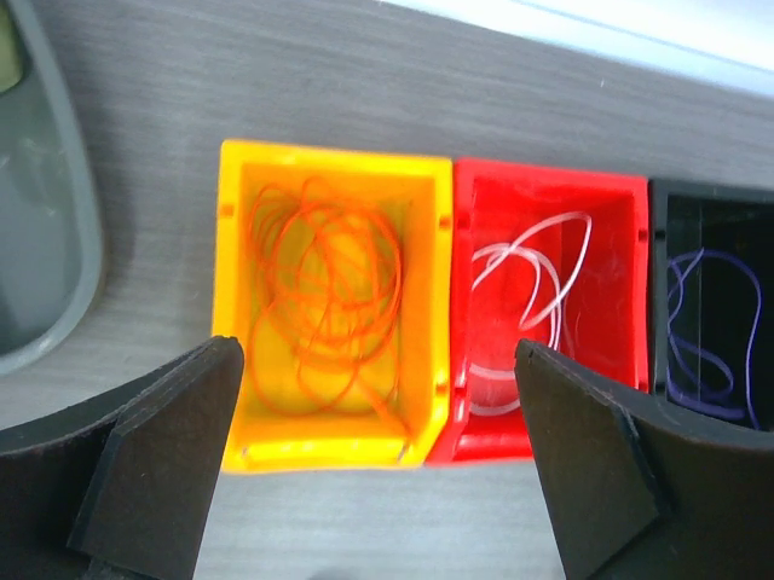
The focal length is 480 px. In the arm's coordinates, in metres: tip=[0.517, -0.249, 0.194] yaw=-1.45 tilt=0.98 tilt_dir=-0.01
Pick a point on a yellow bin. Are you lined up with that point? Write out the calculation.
Yellow bin: at (283, 429)
Spot straight below the gripper: (329, 341)
Gap right in the picture: about -0.027 m
Gap up in the picture: about -0.052 m
Picture right, in the arm's axes = (cos(yaw), sin(yaw)) = (cos(-1.45), sin(-1.45)) = (0.121, -0.993)
Picture up, in the arm's axes = (-sin(yaw), cos(yaw)) = (0.993, 0.121)
Move = gap right * picture right + gap up * picture up = -0.027 * (0.121, -0.993) + (-0.052) * (0.993, 0.121) = (-0.055, 0.021) m
Goal = tip + move = (0.517, -0.249) + (-0.055, 0.021) = (0.462, -0.228) m
Length of the move = sqrt((-0.055)^2 + 0.021^2) = 0.059 m
Lined up (within 0.02 m)? 0.059 >= 0.02, so no
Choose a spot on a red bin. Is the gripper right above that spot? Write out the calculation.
Red bin: at (549, 247)
Spot straight below the gripper: (329, 341)
Gap right in the picture: about 0.157 m
Gap up in the picture: about 0.068 m
Picture right, in the arm's axes = (cos(yaw), sin(yaw)) = (cos(-1.45), sin(-1.45)) = (0.121, -0.993)
Picture up, in the arm's axes = (-sin(yaw), cos(yaw)) = (0.993, 0.121)
Move = gap right * picture right + gap up * picture up = 0.157 * (0.121, -0.993) + 0.068 * (0.993, 0.121) = (0.087, -0.148) m
Goal = tip + move = (0.517, -0.249) + (0.087, -0.148) = (0.604, -0.397) m
Length of the move = sqrt(0.087^2 + (-0.148)^2) = 0.172 m
Lined up (within 0.02 m)? 0.172 >= 0.02, so no
